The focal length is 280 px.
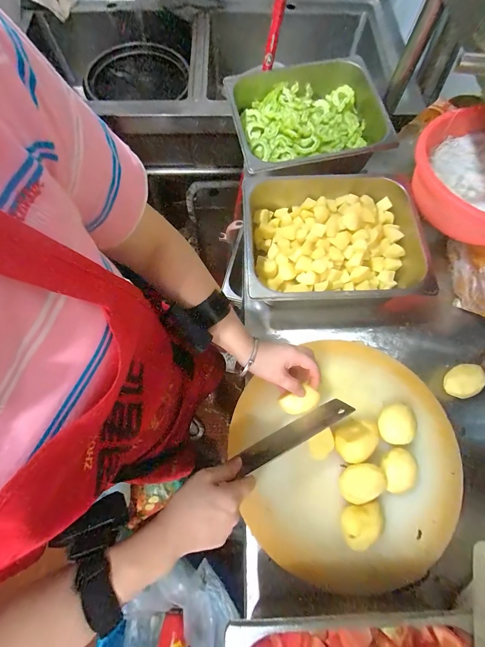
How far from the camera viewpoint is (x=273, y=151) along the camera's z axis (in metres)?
0.598

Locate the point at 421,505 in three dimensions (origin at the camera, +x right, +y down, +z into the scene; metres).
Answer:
(0.245, 0.249, 0.381)

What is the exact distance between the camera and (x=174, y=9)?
93.1 centimetres

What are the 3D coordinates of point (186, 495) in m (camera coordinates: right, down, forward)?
(-0.061, 0.187, 0.303)

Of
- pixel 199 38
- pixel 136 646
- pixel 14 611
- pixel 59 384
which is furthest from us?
pixel 199 38

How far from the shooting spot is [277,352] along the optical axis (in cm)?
39.0

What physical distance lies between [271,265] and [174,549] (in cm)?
42.7

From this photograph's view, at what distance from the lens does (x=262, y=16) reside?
887 mm

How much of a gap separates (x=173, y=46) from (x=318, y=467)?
1359mm

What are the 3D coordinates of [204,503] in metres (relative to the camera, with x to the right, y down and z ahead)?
(-0.041, 0.191, 0.296)

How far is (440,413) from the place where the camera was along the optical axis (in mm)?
405

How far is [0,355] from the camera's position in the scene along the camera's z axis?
0.149 m

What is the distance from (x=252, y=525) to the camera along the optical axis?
379mm

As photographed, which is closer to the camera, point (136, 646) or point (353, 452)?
point (353, 452)

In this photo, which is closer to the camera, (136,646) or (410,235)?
(410,235)

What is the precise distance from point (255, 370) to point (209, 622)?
0.596 meters

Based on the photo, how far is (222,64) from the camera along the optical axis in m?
1.075

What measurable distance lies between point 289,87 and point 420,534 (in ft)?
2.849

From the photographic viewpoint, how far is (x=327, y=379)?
0.456 meters

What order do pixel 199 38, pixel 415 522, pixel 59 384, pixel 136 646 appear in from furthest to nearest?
pixel 199 38
pixel 136 646
pixel 415 522
pixel 59 384

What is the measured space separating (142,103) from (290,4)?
28.10 inches

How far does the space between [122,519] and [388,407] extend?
1.231 ft

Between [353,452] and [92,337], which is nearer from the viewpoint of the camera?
[92,337]
